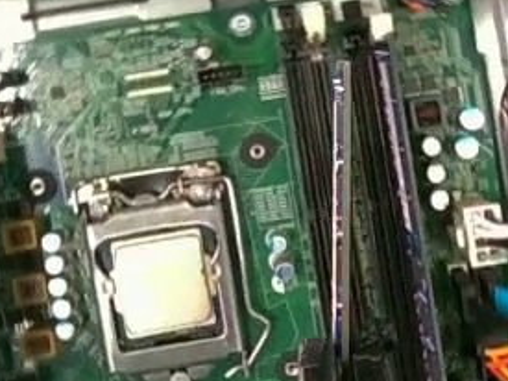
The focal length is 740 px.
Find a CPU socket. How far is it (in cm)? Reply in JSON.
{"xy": [163, 224], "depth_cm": 24.4}
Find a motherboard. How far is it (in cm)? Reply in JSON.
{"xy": [52, 243], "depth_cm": 24.0}
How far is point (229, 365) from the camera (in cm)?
24.8
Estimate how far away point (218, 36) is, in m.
0.251
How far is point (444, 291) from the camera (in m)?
0.252
